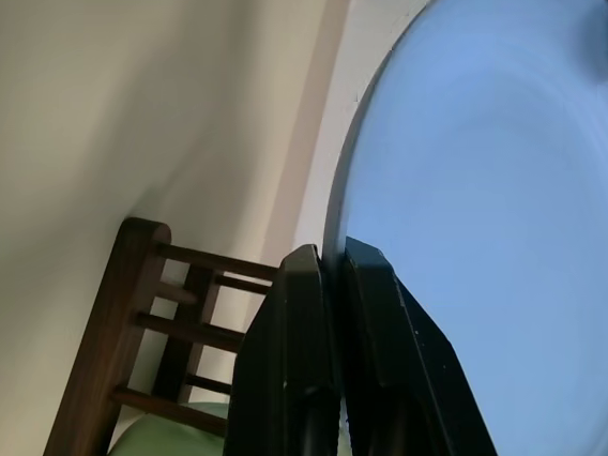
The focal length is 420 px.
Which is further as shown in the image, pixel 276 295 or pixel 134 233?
pixel 134 233

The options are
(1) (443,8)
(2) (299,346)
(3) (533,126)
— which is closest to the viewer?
(2) (299,346)

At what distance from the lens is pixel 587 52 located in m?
0.168

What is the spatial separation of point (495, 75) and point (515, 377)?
0.104 meters

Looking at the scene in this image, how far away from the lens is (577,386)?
0.166 metres

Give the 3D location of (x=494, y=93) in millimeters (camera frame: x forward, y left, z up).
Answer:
(145, -65, 46)

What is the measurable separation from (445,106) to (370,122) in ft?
0.166

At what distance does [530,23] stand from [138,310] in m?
0.224

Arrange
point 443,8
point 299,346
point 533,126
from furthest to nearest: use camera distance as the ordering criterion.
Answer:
point 533,126 > point 443,8 > point 299,346

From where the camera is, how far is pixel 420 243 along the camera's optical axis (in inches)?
4.86

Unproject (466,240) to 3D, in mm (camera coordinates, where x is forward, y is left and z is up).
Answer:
(137, -52, -4)

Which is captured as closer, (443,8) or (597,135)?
(443,8)

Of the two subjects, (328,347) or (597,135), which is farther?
(597,135)

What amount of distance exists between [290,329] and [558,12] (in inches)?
6.01

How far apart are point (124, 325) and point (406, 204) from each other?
0.172m

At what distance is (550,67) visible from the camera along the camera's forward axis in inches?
6.32

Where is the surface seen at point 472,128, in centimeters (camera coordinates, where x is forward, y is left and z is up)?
(14.0, -5.5, 3.3)

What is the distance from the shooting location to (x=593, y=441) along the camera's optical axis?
16.2 centimetres

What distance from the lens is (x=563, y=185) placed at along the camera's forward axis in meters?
0.170

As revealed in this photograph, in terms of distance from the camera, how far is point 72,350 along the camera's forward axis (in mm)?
212

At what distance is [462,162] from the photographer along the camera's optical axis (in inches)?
5.38

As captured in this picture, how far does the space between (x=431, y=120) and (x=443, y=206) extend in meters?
0.026

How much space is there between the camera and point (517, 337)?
15.1cm
